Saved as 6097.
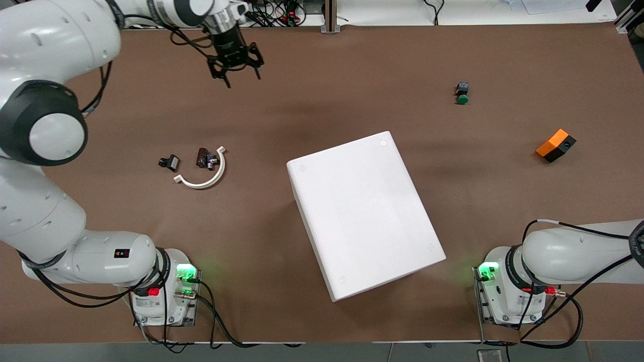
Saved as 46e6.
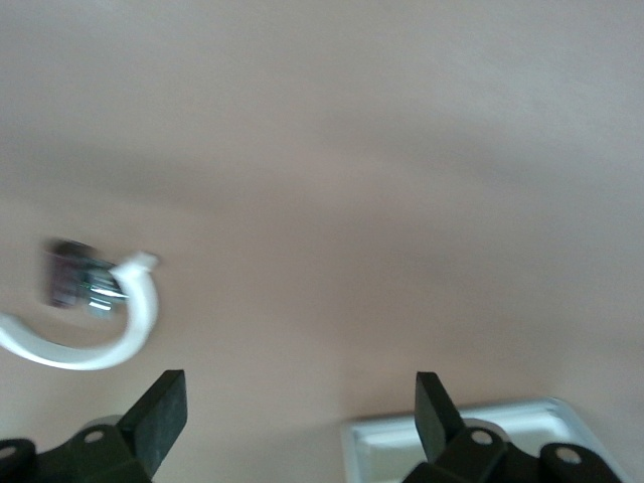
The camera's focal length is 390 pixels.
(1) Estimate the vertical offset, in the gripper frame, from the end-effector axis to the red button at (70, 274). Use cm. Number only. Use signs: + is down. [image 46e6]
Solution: -1.7
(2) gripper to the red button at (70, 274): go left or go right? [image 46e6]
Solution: left
